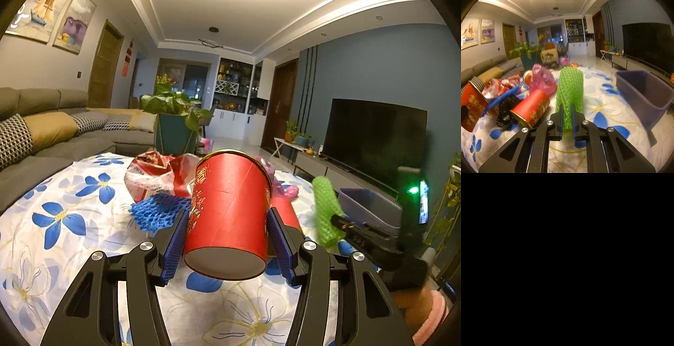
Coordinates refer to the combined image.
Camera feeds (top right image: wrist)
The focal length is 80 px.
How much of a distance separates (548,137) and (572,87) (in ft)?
0.30

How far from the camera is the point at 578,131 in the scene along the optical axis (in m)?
0.07

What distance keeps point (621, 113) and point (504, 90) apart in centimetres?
30.7

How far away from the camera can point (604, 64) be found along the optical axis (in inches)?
97.82

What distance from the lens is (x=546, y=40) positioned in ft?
14.49

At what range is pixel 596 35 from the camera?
11.450 ft

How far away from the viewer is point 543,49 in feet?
10.31

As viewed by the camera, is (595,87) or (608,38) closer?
(595,87)

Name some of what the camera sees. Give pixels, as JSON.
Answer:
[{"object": "green foam net", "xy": [569, 90]}, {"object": "grey bin", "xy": [647, 95]}]

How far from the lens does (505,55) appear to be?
1869 mm

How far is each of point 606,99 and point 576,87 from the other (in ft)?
0.32

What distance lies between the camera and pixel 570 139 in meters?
0.12

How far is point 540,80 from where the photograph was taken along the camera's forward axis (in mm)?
221

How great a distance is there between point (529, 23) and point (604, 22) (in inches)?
153.26

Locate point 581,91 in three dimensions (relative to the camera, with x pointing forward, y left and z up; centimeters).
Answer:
(14.9, -2.7, -0.7)

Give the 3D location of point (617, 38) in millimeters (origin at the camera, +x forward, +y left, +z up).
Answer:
(1950, -1617, 1583)

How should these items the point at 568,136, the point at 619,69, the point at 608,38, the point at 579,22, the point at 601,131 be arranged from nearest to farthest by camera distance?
1. the point at 601,131
2. the point at 568,136
3. the point at 619,69
4. the point at 608,38
5. the point at 579,22

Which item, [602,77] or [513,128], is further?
[602,77]
